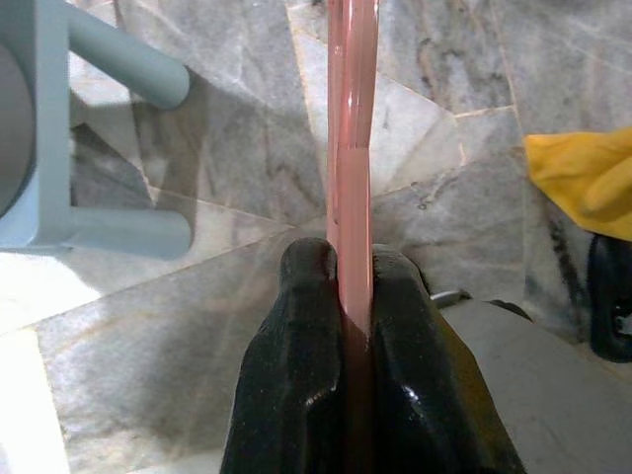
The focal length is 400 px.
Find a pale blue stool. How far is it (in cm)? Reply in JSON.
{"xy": [40, 222], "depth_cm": 44.5}
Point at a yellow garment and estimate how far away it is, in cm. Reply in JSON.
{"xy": [583, 170], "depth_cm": 56.9}
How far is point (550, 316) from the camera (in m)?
0.62
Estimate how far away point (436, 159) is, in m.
0.65
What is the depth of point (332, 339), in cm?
6.1
